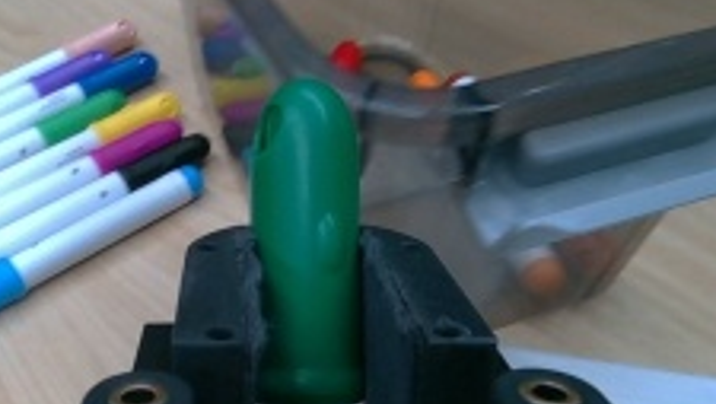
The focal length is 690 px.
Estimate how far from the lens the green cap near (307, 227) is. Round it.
0.10 m
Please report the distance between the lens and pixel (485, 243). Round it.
0.16 m
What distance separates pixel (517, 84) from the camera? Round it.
0.16 m
